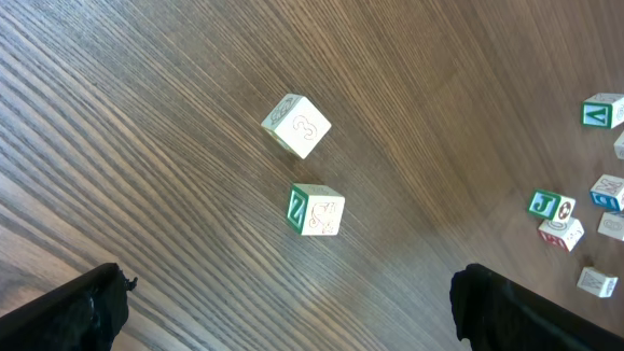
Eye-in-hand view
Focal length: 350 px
The gripper backs away from the soccer-ball cube at (607, 107) by moving to the left.
If the robot picked up the cat cube at (295, 123), it would carry it to the soccer-ball cube at (607, 107) by moving it to the right in the frame.
the depth move for the soccer-ball cube at (607, 107) to reach the cat cube at (295, 123), relative to the camera, is closer
